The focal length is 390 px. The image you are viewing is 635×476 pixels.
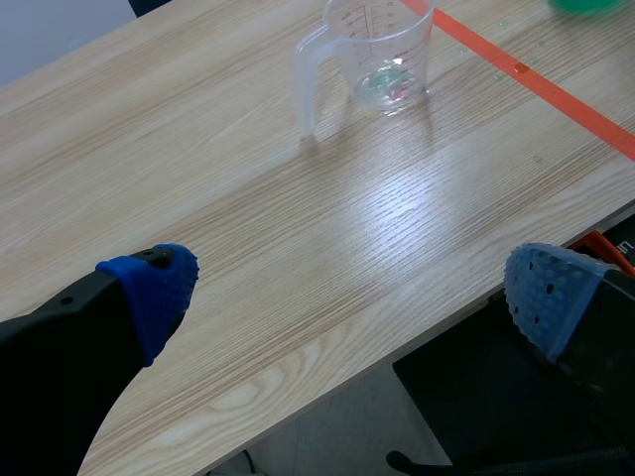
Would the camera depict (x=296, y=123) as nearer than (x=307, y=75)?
No

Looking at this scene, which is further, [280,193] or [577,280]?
[280,193]

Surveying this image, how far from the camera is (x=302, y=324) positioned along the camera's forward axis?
0.29m

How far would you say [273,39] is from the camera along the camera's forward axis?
1.538ft

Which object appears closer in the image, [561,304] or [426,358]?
[561,304]

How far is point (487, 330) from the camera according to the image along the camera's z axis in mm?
458

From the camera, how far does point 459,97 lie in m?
0.36

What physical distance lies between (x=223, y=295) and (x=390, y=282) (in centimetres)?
13.2

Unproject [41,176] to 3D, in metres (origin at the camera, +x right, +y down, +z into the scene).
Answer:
(-0.312, -0.078, 0.431)

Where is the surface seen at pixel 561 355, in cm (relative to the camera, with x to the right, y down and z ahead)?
(5.5, 2.5, 8.8)

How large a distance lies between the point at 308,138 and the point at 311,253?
4.98 inches

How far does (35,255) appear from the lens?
0.37 metres

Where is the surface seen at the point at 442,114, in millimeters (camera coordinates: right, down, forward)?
(112, -121, 358)

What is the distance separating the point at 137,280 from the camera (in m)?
0.09

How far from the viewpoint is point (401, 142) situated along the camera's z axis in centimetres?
35.2

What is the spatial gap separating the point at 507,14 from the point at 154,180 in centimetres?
40.4

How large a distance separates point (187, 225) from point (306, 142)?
0.14 m

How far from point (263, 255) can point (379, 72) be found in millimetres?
183

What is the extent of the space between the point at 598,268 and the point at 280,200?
0.29m

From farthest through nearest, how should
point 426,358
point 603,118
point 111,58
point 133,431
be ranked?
1. point 111,58
2. point 426,358
3. point 603,118
4. point 133,431

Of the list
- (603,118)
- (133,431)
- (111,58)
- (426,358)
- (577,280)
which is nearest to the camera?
(577,280)

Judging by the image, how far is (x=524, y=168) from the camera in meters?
0.31

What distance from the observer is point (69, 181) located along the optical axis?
0.41 metres
